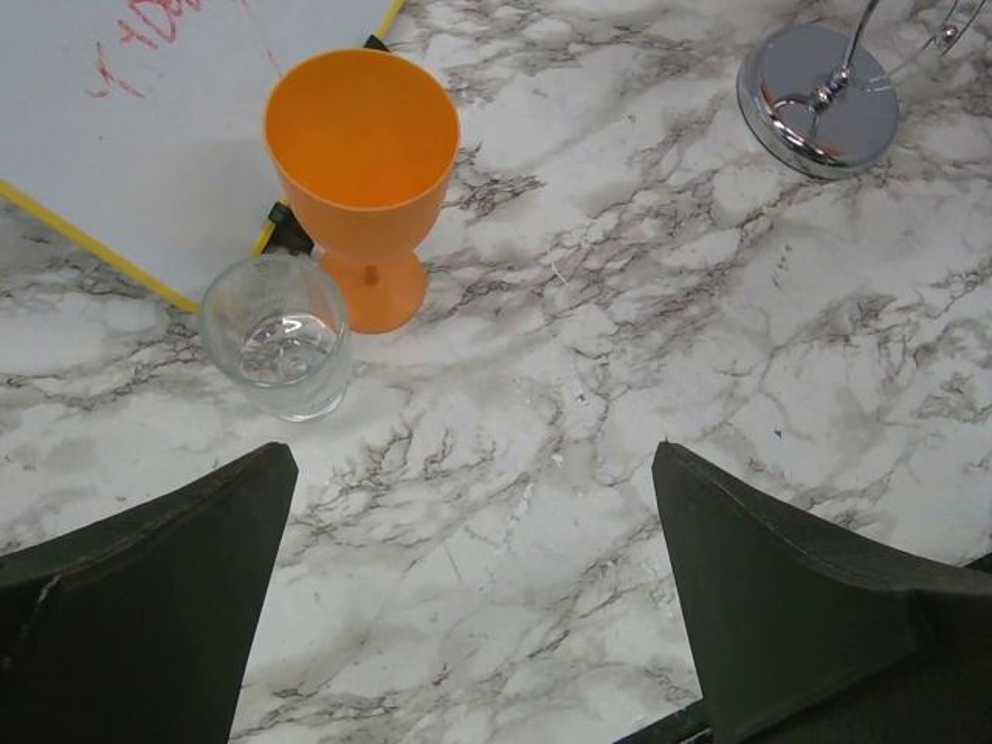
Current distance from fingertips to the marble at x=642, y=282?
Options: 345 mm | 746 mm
345 mm
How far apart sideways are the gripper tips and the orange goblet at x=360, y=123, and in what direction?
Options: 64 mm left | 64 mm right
64 mm left
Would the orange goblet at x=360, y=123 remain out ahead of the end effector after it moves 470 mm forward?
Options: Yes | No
No
